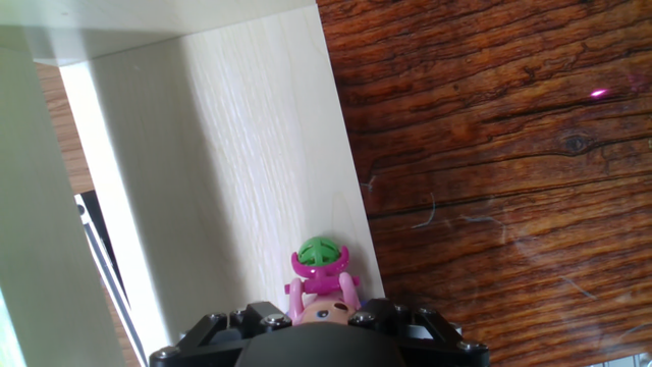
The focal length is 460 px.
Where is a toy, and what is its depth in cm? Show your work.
Position in the image: (320, 263)
Opposite edges: (291, 281), (358, 280)
Size in pixels = sqrt((358 - 291)^2 + (281 - 280)^2) = 67 px
Actual size: about 3.9 cm
Distance from the camera = focal length * actual size / size in pixels = 460 * 3.9 / 67 = 26.8 cm
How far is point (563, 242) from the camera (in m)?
0.574
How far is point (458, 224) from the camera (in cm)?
57.2
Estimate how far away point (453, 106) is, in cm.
55.4
